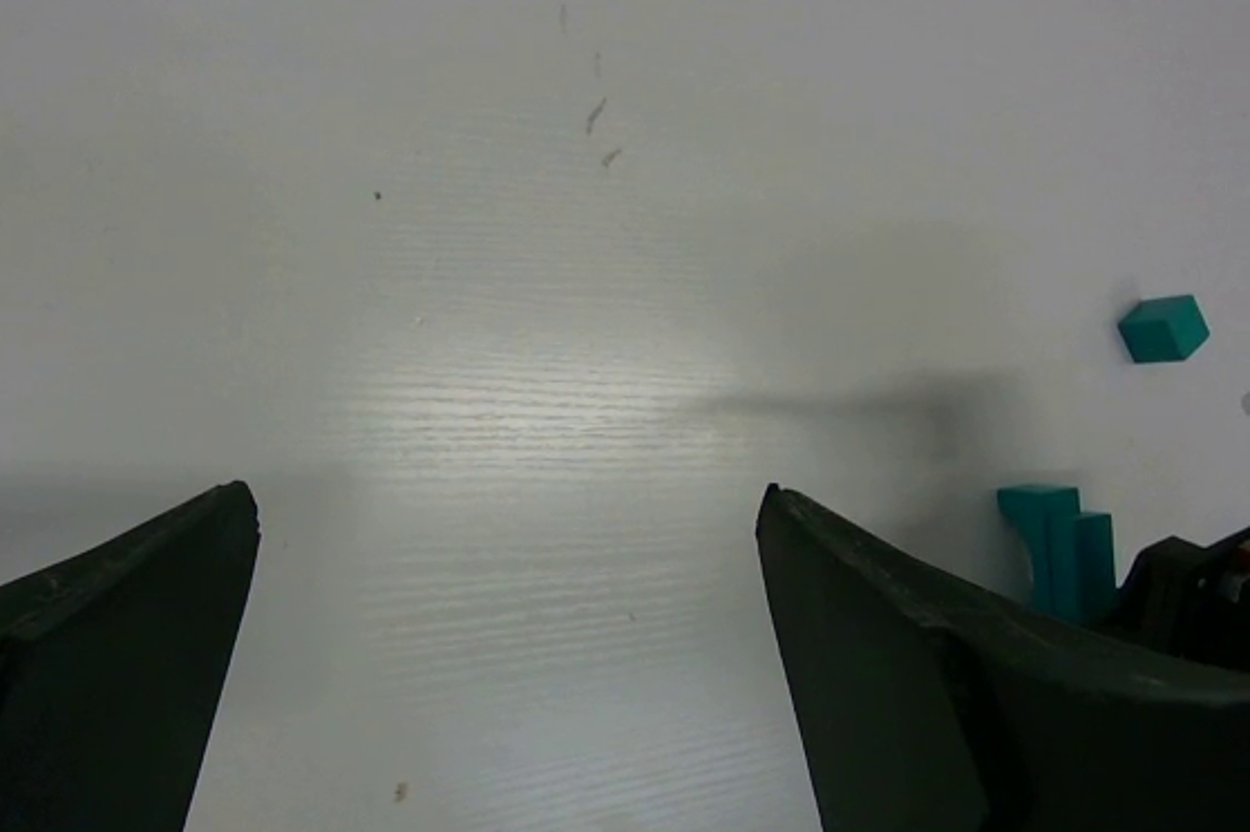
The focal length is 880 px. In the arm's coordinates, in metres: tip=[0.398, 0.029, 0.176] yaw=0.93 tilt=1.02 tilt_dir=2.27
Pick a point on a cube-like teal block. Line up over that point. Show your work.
Cube-like teal block: pixel (1163, 329)
Where the gripper would land: (356, 502)
Error right in the picture ≈ 0.395 m
Error up in the picture ≈ 0.080 m
Picture right, in the arm's axes = (cos(yaw), sin(yaw)) = (cos(0.93), sin(0.93)) = (0.598, 0.802)
Picture up, in the arm's axes = (-sin(yaw), cos(yaw)) = (-0.802, 0.598)
Move = error right × picture right + error up × picture up = 0.395 × (0.598, 0.802) + 0.080 × (-0.802, 0.598) = (0.172, 0.365) m
Target = tip + move = (0.398, 0.029) + (0.172, 0.365) = (0.570, 0.394) m
Length of the move = √(0.172² + 0.365²) = 0.403 m
Lined up before the move (within 0.02 m)? 0.403 ≥ 0.02, so no
